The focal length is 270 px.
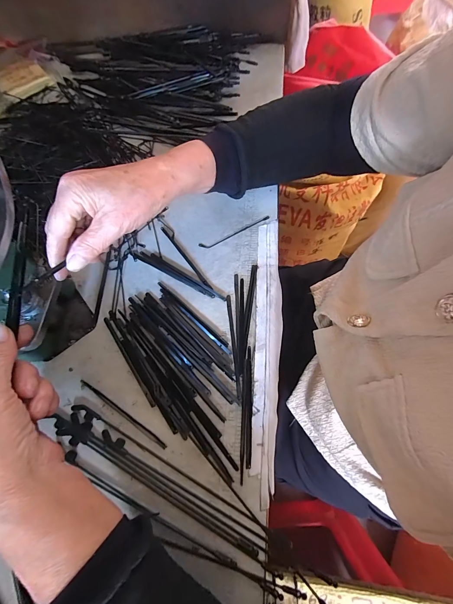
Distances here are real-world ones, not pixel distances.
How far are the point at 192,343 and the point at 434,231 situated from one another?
211 mm

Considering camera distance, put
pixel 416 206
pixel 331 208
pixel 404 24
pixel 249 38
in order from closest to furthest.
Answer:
pixel 416 206, pixel 249 38, pixel 331 208, pixel 404 24

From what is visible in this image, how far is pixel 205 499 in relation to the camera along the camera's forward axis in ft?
0.708

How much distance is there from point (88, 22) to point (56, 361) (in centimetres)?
56.3

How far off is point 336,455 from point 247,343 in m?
0.174

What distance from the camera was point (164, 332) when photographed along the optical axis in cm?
26.5

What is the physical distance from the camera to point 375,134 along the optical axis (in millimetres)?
242

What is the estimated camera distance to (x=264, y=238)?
30.6 cm

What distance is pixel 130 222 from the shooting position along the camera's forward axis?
22.8 centimetres

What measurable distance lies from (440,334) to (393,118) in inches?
6.97

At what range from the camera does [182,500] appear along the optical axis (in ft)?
0.713

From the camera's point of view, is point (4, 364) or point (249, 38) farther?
point (249, 38)

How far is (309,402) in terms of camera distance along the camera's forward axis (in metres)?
0.331

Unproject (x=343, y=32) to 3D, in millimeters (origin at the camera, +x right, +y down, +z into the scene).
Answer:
(288, -662, 670)

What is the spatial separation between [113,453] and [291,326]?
0.282m

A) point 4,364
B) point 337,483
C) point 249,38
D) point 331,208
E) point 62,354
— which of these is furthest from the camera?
point 331,208

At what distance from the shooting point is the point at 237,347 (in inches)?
10.21

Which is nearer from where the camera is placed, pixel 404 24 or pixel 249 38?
pixel 249 38

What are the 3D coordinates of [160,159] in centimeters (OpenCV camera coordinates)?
(-5.7, -12.4, 23.7)

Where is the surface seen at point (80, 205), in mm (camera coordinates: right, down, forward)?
(-117, -77, 218)

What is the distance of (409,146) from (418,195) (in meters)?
0.052

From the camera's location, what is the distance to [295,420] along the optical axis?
0.351 meters
